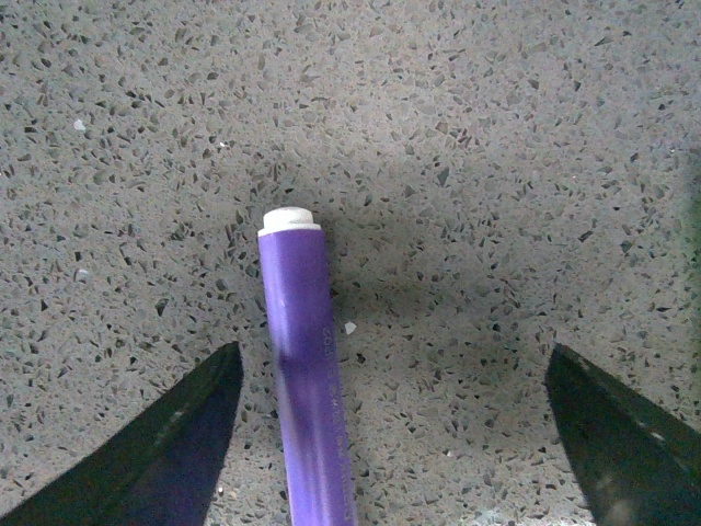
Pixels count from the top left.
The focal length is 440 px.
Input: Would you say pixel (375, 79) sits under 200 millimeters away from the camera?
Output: yes
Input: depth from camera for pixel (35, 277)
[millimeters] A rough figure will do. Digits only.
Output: 117
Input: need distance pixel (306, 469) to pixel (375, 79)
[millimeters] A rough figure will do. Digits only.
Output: 102
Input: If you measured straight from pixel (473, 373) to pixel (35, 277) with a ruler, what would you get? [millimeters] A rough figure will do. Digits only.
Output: 120
